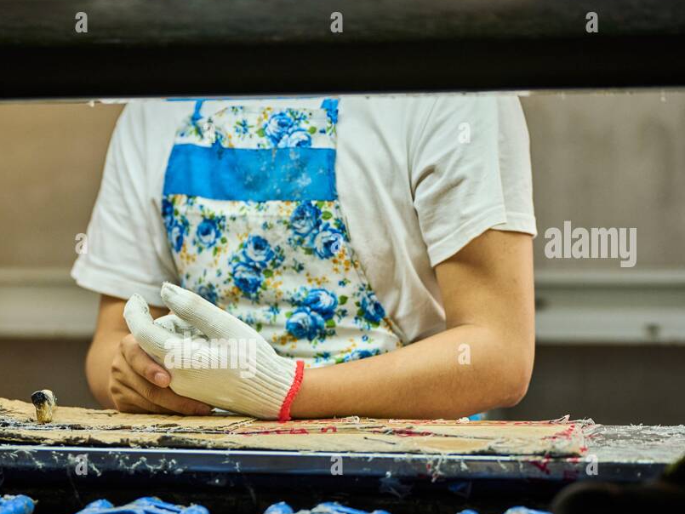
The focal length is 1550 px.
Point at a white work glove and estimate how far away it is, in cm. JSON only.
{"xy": [216, 356], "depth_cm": 151.7}
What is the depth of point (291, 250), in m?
1.81
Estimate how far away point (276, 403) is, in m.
1.54
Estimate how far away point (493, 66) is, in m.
1.11
